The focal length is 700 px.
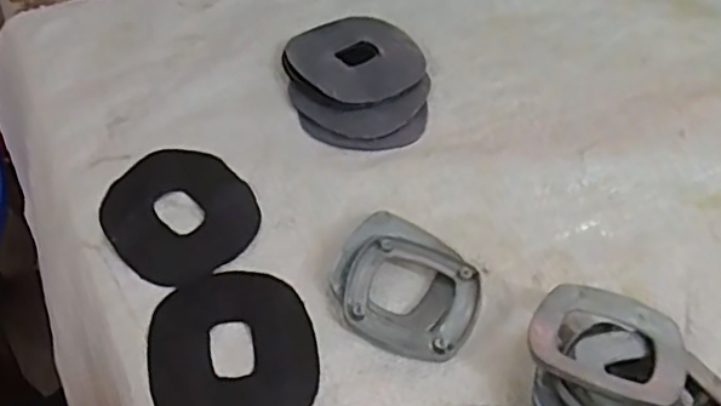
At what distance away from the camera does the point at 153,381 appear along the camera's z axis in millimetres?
314

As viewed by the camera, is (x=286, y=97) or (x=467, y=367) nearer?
(x=467, y=367)

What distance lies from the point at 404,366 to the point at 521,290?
75 millimetres

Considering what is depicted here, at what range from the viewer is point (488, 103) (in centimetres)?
44.6

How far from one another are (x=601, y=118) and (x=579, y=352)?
0.560 ft

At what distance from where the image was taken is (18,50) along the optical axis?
435 millimetres

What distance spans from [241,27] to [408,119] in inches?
5.37

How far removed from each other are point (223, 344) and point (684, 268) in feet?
0.77

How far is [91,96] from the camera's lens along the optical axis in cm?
41.1

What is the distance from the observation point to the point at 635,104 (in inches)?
17.62

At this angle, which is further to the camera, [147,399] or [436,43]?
[436,43]

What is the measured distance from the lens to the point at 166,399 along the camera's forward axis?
1.018 ft

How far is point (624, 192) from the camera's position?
1.321 feet

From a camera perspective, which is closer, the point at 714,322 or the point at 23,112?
the point at 714,322

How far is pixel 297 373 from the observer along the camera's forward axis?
1.069ft

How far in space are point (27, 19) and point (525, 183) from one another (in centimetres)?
33.6

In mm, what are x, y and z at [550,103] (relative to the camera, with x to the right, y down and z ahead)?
(114, -61, 447)

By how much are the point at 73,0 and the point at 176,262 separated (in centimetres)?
23.1

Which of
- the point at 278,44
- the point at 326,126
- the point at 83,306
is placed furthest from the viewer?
the point at 278,44

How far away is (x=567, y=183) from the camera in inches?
15.81

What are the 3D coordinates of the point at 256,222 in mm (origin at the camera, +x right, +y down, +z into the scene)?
(-56, 10, 374)

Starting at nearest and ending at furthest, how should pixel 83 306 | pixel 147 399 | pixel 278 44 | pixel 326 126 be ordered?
pixel 147 399 < pixel 83 306 < pixel 326 126 < pixel 278 44

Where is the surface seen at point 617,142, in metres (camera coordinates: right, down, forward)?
(0.143, -0.035, 0.420)
